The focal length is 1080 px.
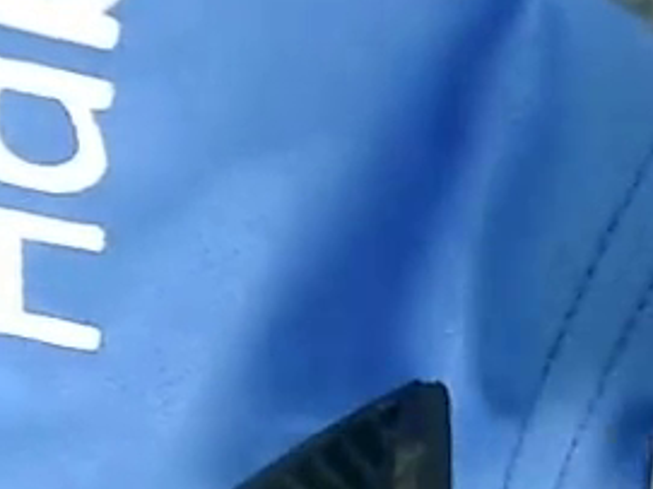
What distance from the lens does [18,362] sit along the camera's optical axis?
137 mm

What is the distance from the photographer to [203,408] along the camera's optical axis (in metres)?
0.135

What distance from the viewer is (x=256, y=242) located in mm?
123

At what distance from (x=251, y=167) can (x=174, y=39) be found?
0.050 ft

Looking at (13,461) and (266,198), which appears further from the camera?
(13,461)

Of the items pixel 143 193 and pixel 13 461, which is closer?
pixel 143 193

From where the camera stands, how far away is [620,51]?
0.106 m

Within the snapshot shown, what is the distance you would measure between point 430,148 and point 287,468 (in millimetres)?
36

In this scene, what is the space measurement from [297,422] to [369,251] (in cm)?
2.6

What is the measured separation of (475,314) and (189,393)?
1.41 inches

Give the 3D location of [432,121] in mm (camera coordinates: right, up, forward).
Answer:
(11, 13, 114)

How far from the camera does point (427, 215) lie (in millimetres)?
120

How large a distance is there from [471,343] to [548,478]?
22 millimetres

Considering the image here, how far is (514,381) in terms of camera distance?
128 mm

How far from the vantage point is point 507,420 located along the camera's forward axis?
131 millimetres

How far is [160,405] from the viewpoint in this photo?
136 mm

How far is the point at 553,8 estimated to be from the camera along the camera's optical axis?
0.106 meters

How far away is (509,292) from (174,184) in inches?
1.51

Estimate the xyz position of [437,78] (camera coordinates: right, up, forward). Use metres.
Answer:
(0.011, 0.017, 0.111)

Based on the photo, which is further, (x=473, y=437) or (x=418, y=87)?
(x=473, y=437)

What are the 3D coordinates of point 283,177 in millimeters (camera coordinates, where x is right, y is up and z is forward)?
(-5, 7, 118)
